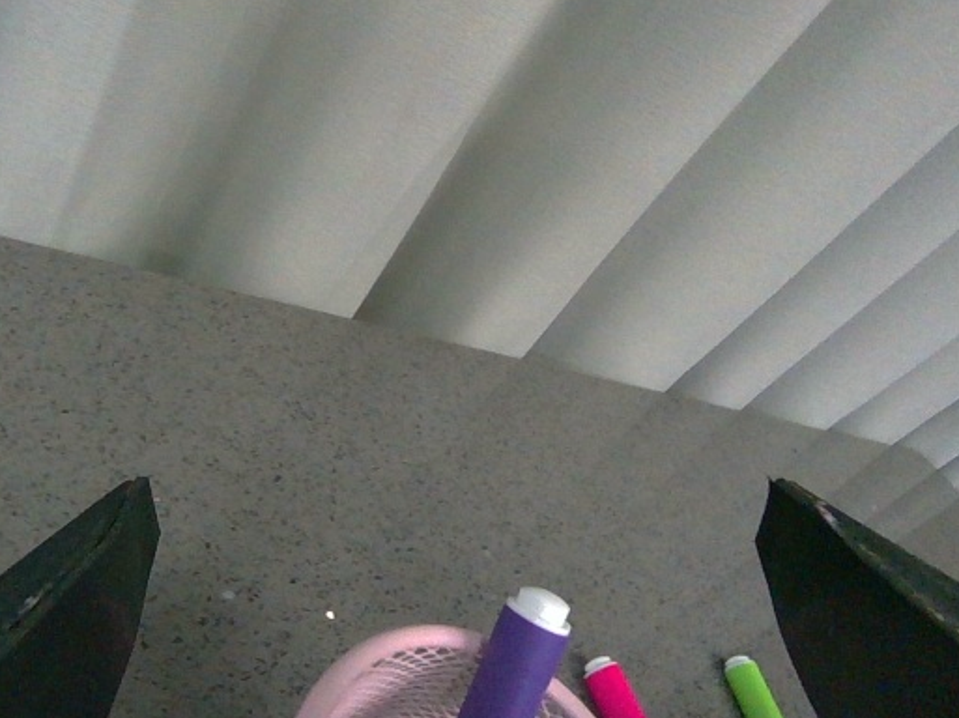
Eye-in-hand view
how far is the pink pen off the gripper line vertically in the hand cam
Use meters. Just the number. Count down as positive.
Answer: +0.214
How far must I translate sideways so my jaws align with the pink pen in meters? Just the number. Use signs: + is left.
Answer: -0.089
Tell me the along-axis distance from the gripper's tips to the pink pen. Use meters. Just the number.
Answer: 0.126
